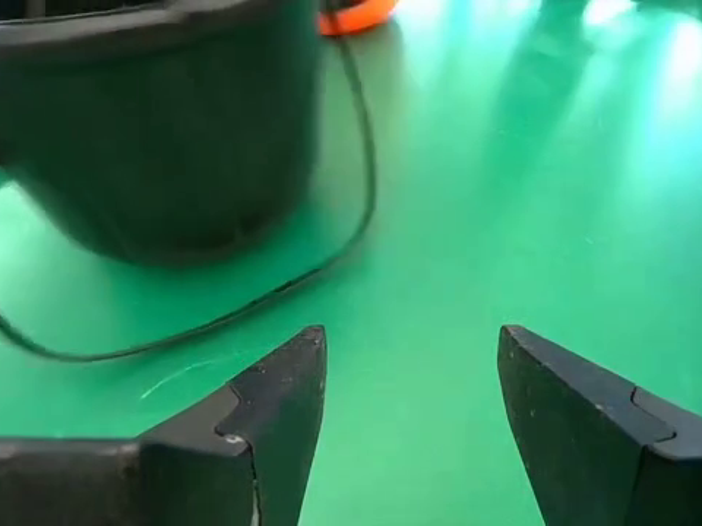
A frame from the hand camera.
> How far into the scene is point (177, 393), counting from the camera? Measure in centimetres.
Around 20 centimetres.
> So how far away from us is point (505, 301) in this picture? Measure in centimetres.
I'd estimate 23 centimetres.
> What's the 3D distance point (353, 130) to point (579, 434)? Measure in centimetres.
~29 centimetres
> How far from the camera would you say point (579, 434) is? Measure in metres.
Around 0.07 metres.
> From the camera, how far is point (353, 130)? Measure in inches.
Estimated at 13 inches.
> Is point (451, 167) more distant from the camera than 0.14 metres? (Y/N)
Y
